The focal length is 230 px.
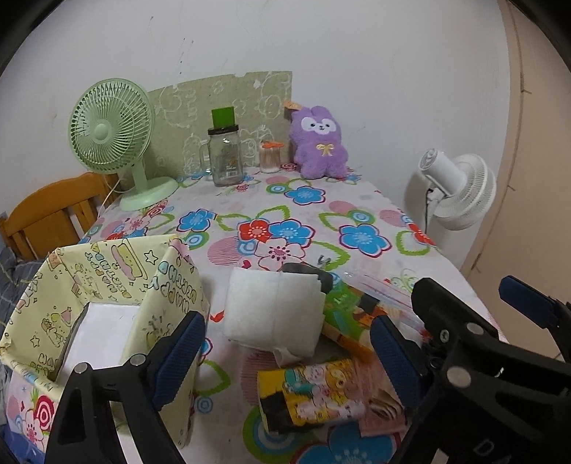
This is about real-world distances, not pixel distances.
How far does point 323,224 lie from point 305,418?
0.289 metres

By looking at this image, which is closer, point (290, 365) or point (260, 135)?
point (290, 365)

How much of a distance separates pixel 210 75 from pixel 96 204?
561mm

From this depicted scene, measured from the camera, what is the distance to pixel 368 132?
25.12 inches

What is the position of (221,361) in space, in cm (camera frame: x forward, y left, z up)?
(17.5, 5.9, -11.7)

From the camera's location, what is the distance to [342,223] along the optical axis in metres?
0.364

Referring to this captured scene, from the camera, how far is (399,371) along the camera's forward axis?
2.69 inches

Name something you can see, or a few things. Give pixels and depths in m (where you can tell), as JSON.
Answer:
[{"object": "green fan", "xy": [115, 138], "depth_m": 0.328}, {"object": "table", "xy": [357, 201], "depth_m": 0.434}, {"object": "purple plush toy", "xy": [320, 146], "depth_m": 0.513}, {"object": "yellow fabric box", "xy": [100, 311], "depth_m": 0.198}, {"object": "glass jar", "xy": [225, 153]}, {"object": "yellow cartoon-print pack", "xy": [313, 395], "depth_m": 0.130}]

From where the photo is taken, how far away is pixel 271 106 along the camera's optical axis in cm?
56.2

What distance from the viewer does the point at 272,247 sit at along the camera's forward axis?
31.1cm

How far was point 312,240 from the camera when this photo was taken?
32.5 centimetres

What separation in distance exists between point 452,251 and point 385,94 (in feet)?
3.153

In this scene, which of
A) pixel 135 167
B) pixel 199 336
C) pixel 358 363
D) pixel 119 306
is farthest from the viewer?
pixel 135 167

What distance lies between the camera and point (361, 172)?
2.341 feet

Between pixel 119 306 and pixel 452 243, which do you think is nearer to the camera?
pixel 119 306

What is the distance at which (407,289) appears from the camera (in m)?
0.237

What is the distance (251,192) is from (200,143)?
0.262m

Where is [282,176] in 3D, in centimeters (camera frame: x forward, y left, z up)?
(55.2, 0.9, 13.8)
